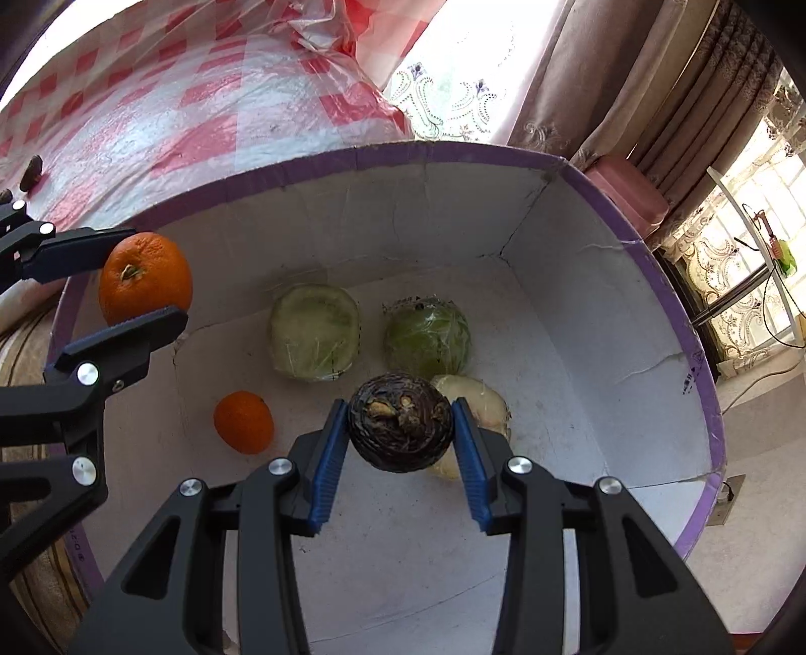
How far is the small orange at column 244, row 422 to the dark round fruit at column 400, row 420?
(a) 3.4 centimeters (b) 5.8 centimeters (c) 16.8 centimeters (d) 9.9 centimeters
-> d
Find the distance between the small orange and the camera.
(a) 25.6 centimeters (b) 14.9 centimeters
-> b
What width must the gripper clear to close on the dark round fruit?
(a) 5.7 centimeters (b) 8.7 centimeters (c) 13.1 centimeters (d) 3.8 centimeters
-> d
